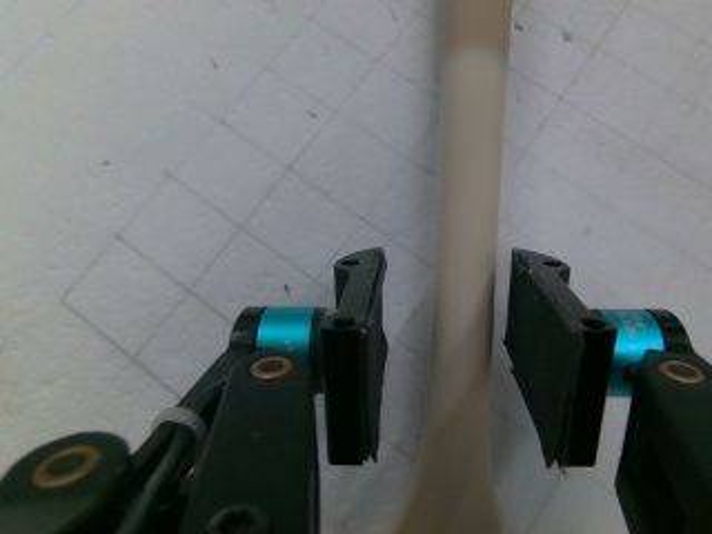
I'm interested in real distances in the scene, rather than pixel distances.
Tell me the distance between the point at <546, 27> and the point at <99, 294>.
My estimate is 139 mm.
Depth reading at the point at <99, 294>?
That's 123 mm.
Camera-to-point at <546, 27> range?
That's 132 mm.
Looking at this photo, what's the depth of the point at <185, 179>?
The depth is 129 mm.
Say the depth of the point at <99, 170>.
Somewhere near 131 mm.
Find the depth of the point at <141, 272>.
Approximately 124 mm.
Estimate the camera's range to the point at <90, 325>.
121 mm from the camera.
